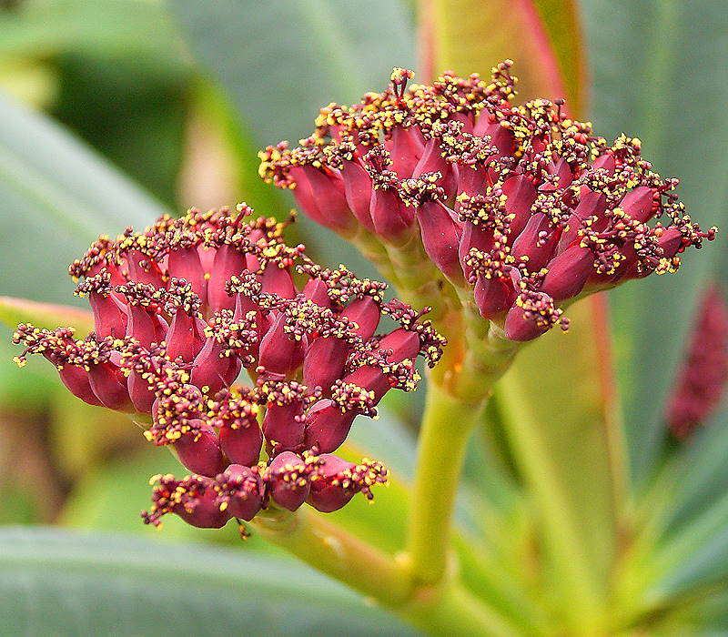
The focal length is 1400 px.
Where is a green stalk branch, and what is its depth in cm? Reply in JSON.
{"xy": [438, 480], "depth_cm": 15.8}
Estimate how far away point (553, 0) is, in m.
0.17
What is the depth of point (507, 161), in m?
0.14
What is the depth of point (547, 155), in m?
0.14
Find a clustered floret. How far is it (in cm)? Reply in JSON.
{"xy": [490, 192], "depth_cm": 13.8}
